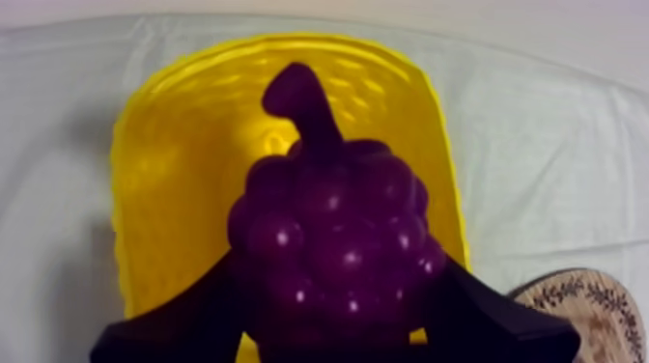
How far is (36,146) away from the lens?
0.279 meters

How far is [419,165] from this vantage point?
0.751ft

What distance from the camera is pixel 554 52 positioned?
0.350 m

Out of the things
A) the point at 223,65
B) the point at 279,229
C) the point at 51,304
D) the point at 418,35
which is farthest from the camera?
the point at 418,35

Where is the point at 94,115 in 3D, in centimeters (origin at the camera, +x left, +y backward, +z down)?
(21.1, -29.1, -6.3)

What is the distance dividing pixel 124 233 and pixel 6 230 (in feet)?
0.731

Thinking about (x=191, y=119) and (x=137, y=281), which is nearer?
(x=137, y=281)

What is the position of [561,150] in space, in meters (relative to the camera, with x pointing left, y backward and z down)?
(-0.255, -0.342, -0.037)

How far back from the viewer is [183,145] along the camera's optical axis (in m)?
0.257

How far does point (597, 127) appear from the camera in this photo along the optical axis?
353 mm

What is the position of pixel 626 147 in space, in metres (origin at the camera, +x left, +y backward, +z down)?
(-0.382, -0.356, -0.047)

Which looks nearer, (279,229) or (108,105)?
(279,229)

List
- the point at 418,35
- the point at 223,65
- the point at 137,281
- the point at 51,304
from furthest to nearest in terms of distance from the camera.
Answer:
the point at 418,35, the point at 51,304, the point at 223,65, the point at 137,281

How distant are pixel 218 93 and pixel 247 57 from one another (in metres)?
0.041

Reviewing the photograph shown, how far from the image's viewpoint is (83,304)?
0.869 ft

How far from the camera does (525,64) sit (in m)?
0.352

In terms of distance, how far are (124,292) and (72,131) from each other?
202 millimetres

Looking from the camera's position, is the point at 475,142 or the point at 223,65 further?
the point at 475,142

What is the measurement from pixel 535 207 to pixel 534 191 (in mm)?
15

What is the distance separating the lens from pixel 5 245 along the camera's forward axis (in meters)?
0.261

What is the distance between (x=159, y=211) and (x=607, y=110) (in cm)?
49.2

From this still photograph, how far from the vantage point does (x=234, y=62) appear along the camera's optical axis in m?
0.215

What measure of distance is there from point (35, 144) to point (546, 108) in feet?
1.722
